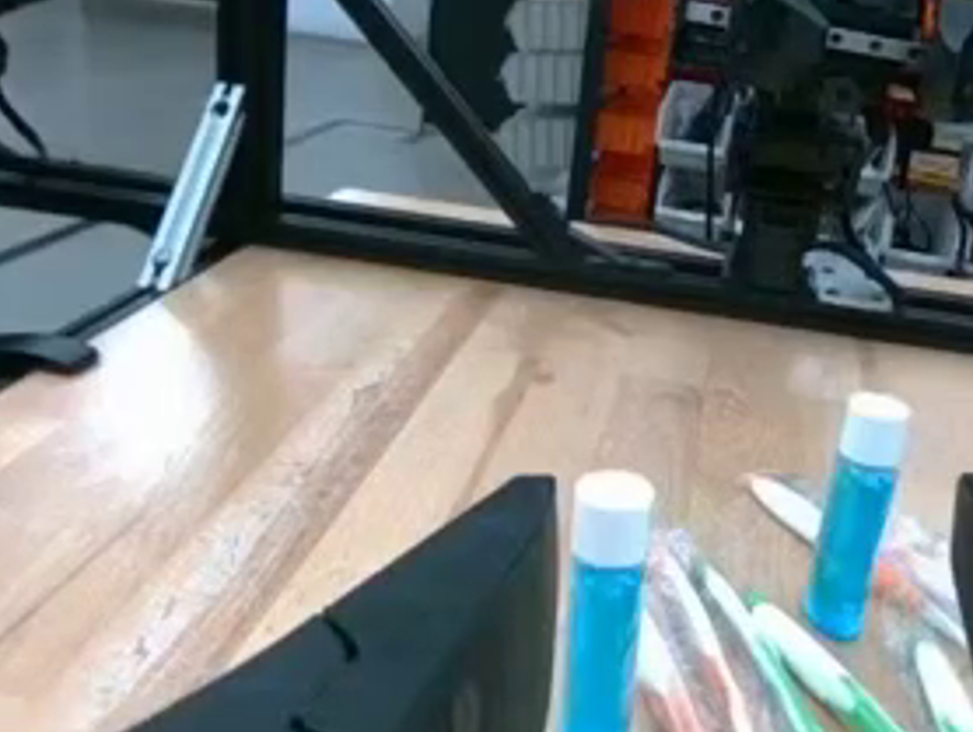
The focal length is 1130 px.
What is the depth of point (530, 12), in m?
2.82
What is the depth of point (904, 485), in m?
0.55
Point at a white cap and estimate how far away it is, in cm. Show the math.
Location: (614, 513)
Edges: (614, 471), (614, 565)
Size in the image = 565 − 471 = 94 px
Real size ≈ 2.7 cm
Distance from the camera = focal length × real size / size in the image = 1130 × 2.7 / 94 = 32.5 cm
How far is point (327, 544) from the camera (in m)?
0.44
